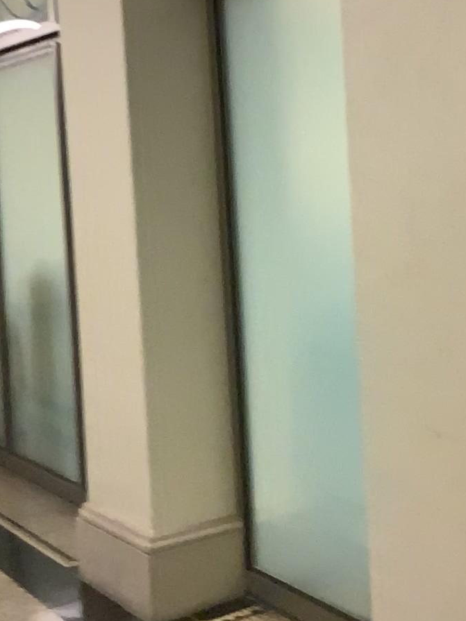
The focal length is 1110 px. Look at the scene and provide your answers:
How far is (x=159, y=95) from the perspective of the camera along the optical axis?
3.82 meters

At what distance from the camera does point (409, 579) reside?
2690 mm

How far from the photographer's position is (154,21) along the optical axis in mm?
3812

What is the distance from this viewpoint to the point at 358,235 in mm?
2677

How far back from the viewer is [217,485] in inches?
157

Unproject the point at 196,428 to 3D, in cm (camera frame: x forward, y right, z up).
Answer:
(394, -13, -41)

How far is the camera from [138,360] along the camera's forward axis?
3877mm

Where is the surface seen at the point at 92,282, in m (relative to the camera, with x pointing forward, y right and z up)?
(4.12, -0.51, 0.11)

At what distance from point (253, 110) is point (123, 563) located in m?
1.66

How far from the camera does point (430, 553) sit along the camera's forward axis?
2.61 meters

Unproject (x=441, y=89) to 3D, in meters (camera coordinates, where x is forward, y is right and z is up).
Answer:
(2.38, 0.46, 0.48)

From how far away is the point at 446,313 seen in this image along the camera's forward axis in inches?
97.0

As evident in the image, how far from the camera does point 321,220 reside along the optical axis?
349 cm
